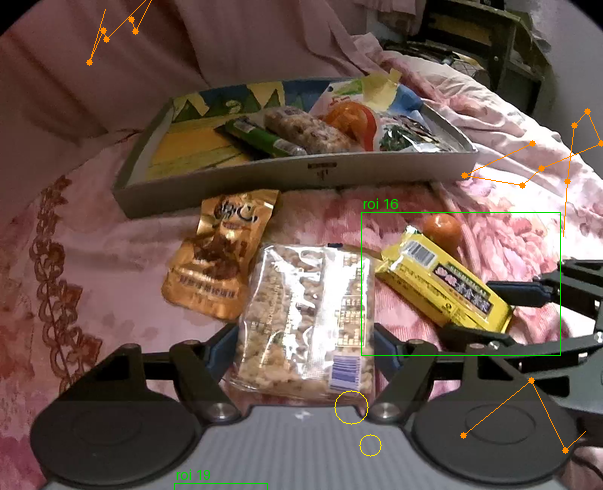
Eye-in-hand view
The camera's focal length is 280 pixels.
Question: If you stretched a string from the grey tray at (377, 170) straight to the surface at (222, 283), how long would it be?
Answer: 15.7 cm

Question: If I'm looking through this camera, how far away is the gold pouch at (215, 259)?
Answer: 18.5 cm

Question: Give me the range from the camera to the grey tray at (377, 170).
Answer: 22.6 cm

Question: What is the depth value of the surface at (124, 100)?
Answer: 32.1 cm

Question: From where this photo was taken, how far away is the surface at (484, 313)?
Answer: 15.8 cm

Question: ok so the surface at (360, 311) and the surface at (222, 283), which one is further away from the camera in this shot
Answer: The surface at (222, 283)

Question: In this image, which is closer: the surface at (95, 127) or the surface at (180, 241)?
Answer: The surface at (180, 241)

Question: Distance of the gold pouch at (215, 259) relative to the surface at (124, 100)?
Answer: 36.8 cm

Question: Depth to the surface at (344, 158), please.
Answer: 21.1 cm

